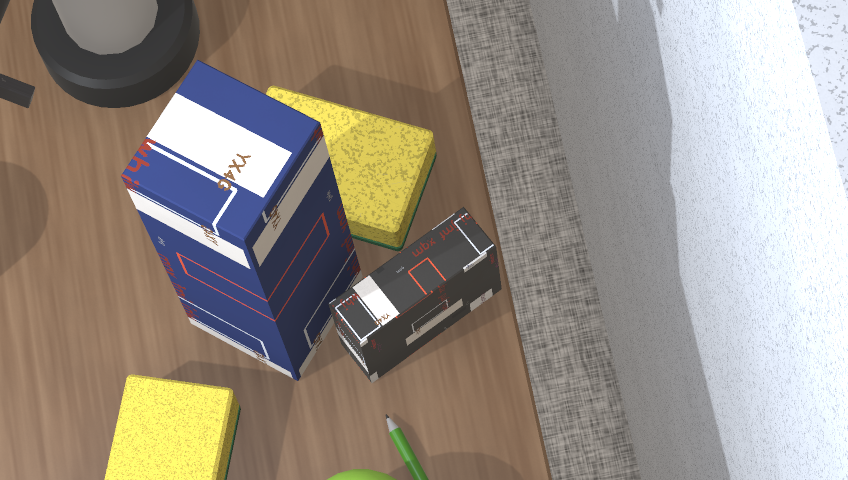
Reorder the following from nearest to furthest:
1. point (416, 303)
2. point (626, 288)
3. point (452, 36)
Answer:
point (416, 303), point (452, 36), point (626, 288)

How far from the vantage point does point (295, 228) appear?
1.303 meters

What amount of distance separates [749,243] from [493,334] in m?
0.289

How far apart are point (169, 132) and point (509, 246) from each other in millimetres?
1104

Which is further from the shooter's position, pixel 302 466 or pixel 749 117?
pixel 302 466

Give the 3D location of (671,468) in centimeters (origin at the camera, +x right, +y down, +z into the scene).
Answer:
(18.3, 16.9, 190.1)

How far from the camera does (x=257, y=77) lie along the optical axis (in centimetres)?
151.1

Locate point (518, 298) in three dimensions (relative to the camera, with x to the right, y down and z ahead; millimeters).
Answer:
(85, 53, 2326)

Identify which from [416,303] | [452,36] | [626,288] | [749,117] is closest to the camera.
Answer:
[749,117]

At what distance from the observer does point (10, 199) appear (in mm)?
1495

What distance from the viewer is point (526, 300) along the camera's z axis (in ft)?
7.628

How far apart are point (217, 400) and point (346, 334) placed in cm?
8.0

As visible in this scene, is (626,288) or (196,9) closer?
(196,9)

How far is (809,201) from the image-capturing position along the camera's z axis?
977mm

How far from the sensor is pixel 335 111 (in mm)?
1464

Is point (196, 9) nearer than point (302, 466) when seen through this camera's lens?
No

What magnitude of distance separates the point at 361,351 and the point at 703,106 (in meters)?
0.253

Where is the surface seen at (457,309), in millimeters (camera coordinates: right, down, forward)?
(19, 39, 1431)

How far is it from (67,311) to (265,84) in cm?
17.7

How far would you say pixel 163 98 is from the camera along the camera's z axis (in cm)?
151.1

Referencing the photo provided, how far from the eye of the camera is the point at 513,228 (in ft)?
7.714

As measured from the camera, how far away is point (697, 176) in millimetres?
1335

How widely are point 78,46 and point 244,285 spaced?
24.5 cm
